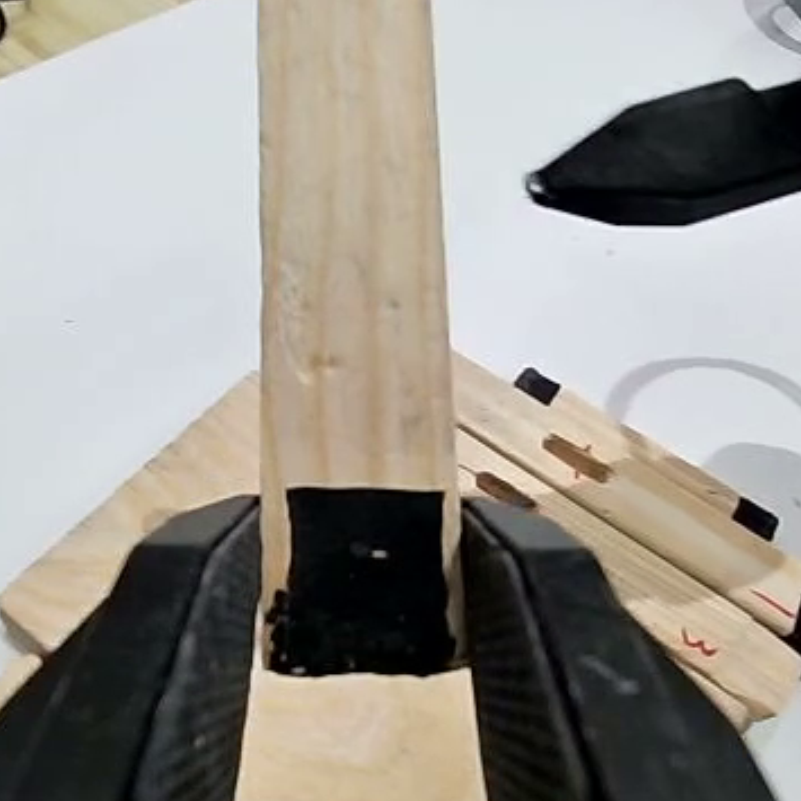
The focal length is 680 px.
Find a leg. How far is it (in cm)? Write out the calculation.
Position in the image: (348, 229)
Endpoints: (262, 306), (447, 304)
Apparent size = sqrt((447 - 262)**2 + (306 - 304)**2) = 185 px
Actual size ~ 2.8 cm
Depth = focal length * actual size / apparent size = 680 * 2.8 / 185 = 10.3 cm
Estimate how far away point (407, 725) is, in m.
0.235
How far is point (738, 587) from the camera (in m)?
0.262
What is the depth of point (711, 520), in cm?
27.7
